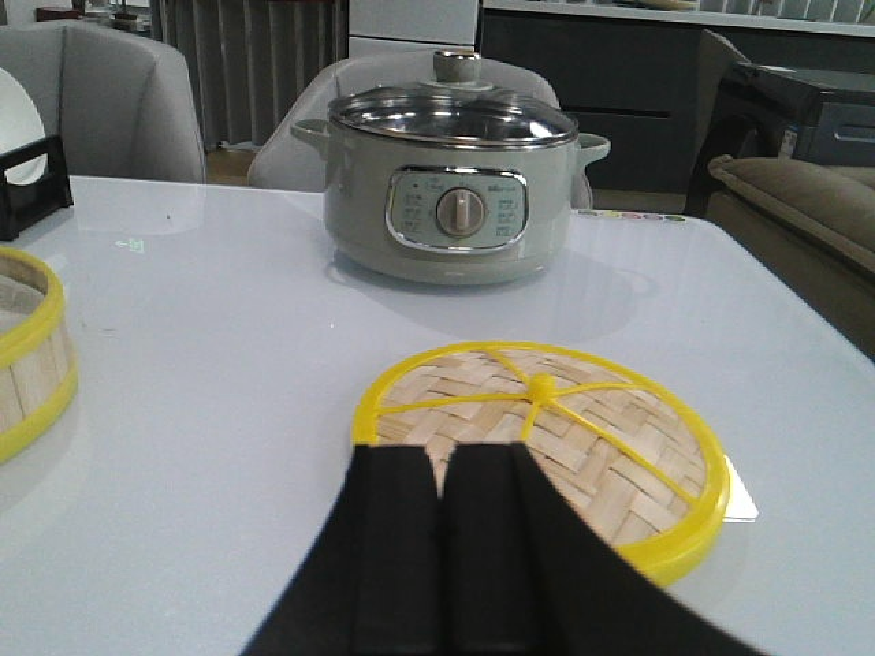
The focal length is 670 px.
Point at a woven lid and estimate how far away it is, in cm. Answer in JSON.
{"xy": [630, 457], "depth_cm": 37.0}
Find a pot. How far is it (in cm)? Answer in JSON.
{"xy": [451, 171], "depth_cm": 55.6}
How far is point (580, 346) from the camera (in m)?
0.554
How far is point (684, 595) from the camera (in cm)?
33.1
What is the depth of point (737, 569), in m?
0.348
